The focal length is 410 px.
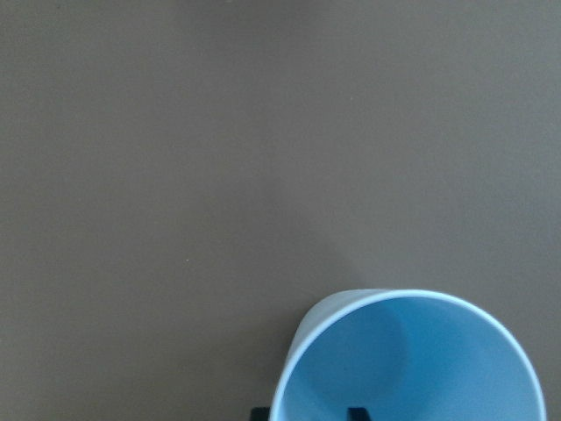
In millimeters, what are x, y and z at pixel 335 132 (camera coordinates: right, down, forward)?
(27, -40, 201)

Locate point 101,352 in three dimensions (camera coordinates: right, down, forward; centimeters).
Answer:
(-8.4, 6.5, 19.1)

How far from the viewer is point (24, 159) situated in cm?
19.8

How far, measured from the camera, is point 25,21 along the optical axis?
8.00 inches

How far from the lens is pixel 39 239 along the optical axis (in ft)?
0.638

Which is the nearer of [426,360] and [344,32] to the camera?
[426,360]

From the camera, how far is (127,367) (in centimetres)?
19.0

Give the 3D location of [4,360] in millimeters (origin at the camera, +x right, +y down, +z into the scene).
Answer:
(-129, 69, 190)

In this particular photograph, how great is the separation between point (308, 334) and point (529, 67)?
17.5 cm

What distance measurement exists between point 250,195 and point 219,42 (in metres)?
0.078

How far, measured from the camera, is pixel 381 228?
0.649 ft

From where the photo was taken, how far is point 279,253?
0.643ft

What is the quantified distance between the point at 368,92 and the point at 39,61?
16.4 cm

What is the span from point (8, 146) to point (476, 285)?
0.237 metres

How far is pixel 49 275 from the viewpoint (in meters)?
0.193

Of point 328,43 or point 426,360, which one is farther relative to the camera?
point 328,43

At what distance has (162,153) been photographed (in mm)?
199

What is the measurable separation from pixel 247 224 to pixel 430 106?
10.8 cm

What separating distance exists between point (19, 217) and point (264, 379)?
0.460ft

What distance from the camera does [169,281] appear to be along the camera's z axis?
19.4 cm

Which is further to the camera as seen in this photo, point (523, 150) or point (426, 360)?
point (523, 150)
